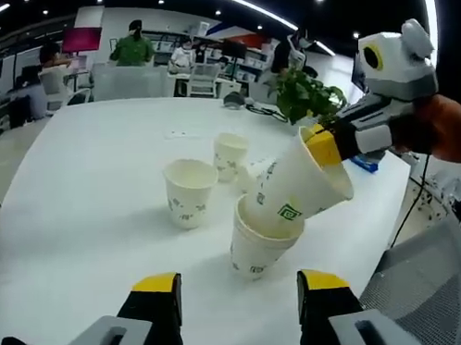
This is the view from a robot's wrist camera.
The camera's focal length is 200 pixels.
Q1. Which way, right or left, would the green plant travel in the picture if someone kicked it straight at the smaller cup at pixel (231, 154)?
A: right
B: left
A1. B: left

Q2. If the rule is 'grab the green plant unless it is farther from the camera than the upright cup at pixel (255, 243)', should the green plant be grabbed?
A: no
B: yes
A2. A: no

Q3. Sorting objects by depth in ascending order, with depth measured from the camera, which comes first, the held cup at pixel (292, 190) or the green plant?
A: the held cup
B: the green plant
A3. A: the held cup

Q4. To correct an aim that landed on the green plant when the smaller cup at pixel (231, 154) was the target, which way in the image should it move, right or left?
A: right
B: left
A4. B: left

Q5. With image rows numbered from the top starting at zero, is the row number of the held cup at pixel (292, 190) larger than that of the upright cup at pixel (255, 243)?
A: yes
B: no
A5. B: no

